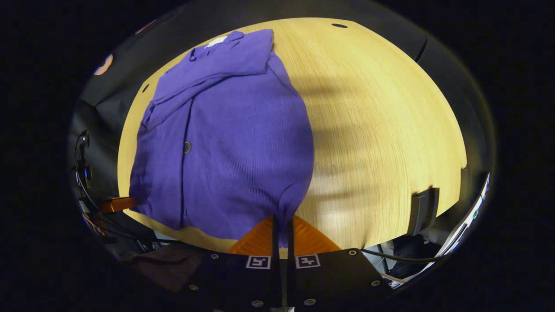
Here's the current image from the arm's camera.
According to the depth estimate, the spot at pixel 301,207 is 6.0 inches from the camera.
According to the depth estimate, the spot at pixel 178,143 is 7.6 inches from the camera.
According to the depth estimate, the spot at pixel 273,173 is 6.3 inches from the camera.
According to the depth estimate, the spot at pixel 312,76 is 7.4 inches from the camera.
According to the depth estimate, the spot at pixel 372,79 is 6.6 inches from the camera.
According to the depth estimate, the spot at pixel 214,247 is 6.5 inches from the camera.
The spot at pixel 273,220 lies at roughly 5.3 inches from the camera.
